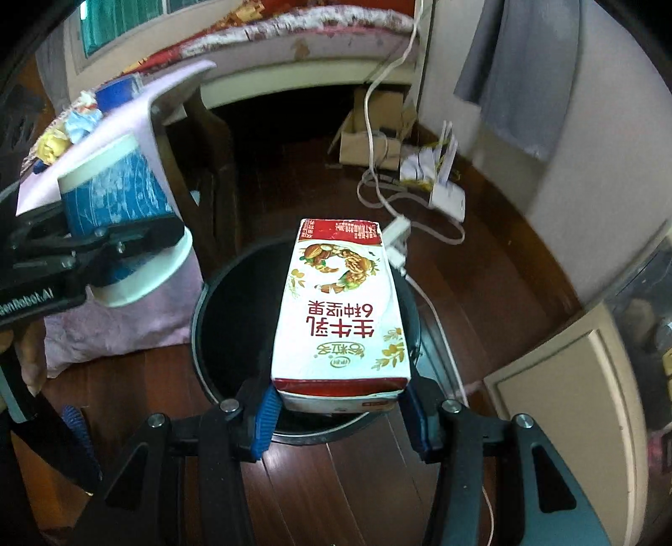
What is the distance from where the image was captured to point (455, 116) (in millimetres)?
683

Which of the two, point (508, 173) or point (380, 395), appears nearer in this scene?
point (380, 395)

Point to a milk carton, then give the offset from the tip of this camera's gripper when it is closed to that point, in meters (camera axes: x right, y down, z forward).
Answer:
[342,310], offset (0.001, -0.028, -0.024)

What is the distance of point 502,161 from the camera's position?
23.21 inches

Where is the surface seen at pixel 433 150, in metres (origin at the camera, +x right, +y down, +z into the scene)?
(0.353, -0.518, 0.816)

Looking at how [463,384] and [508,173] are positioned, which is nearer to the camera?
[463,384]

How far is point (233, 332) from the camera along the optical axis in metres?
0.32

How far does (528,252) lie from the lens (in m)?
0.59

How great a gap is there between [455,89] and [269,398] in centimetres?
71.4

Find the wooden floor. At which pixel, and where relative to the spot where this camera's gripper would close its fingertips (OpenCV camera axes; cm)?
(495, 268), offset (41.4, -9.3, 46.5)

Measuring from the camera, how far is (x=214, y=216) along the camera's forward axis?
1.852ft

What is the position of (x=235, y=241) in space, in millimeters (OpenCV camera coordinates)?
(-221, -103, 513)

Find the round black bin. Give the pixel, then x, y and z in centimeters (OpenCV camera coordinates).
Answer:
[218, 335], at (-14.5, 5.6, 28.5)

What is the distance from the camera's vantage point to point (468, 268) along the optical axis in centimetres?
59.2

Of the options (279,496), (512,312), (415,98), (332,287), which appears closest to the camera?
(332,287)

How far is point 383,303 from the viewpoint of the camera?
0.356ft

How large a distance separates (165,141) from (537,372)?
54.9 centimetres

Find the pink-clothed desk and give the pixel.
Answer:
(126, 126)

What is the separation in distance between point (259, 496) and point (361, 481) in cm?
18.8

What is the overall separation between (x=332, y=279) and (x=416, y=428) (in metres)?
0.07

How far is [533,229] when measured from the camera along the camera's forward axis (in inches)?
22.30
